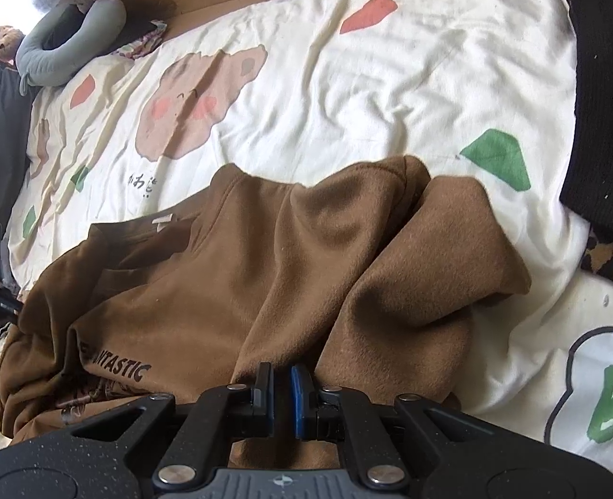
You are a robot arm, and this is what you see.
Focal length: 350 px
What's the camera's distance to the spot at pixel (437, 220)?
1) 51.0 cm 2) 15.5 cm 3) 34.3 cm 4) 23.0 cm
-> 2)
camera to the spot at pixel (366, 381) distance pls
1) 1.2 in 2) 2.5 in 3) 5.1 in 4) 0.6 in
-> 3)
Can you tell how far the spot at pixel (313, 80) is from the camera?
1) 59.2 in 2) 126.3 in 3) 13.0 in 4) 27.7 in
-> 3)
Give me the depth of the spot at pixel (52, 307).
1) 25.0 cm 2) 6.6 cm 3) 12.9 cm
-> 1)
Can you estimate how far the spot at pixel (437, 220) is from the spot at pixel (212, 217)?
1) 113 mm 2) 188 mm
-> 2)
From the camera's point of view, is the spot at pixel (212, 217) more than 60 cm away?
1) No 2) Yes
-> 1)
